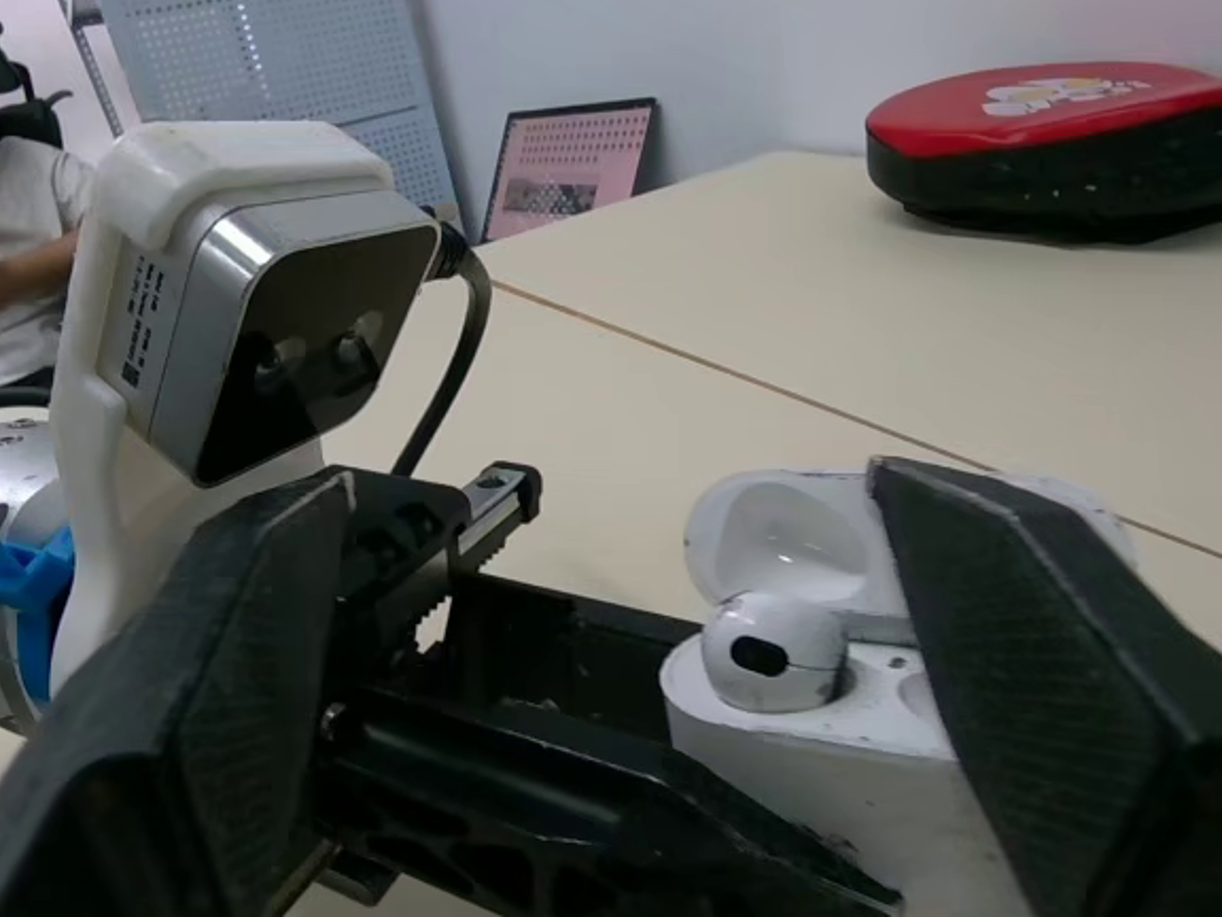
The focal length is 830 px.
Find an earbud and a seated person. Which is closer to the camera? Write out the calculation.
Earbud: at (773, 650), depth ≈ 9.2 cm
Seated person: at (3, 338), depth ≈ 101.5 cm
Depths: 9.2 < 101.5
Closer: earbud
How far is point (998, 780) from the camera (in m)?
0.07
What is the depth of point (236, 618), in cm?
6.6
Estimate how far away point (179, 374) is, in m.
0.10
